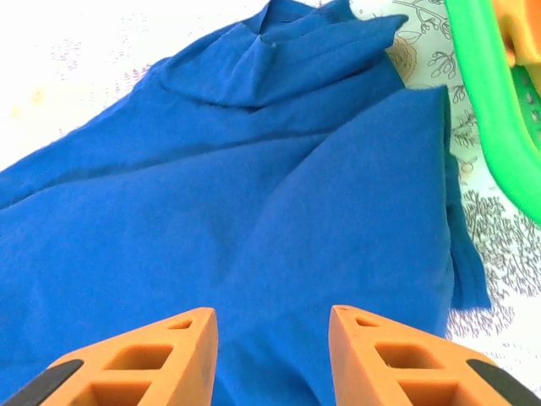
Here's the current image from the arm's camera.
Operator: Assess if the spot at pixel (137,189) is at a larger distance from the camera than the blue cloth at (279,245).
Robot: yes
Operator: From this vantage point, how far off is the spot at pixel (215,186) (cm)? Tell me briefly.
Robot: From where the picture was taken, the spot at pixel (215,186) is about 24.5 cm away.
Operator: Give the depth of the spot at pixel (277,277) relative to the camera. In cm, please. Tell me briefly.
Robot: Measured from the camera, the spot at pixel (277,277) is 20.2 cm away.
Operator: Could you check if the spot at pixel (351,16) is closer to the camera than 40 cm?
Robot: yes
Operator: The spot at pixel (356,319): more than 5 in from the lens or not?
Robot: no
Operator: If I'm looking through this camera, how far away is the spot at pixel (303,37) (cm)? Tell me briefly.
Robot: The spot at pixel (303,37) is at a depth of 23.5 cm.
